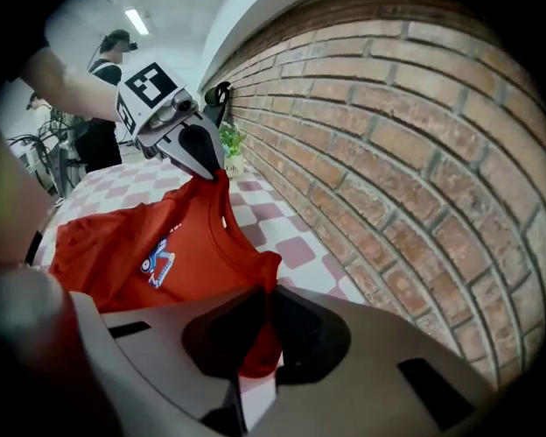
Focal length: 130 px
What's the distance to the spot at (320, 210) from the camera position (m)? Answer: 0.313
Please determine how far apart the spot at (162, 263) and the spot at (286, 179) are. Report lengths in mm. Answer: 371
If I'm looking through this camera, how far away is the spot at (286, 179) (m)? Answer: 0.400
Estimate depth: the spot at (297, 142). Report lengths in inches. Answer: 13.1
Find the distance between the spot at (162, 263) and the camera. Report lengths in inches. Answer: 6.2
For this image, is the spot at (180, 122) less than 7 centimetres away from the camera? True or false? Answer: False.
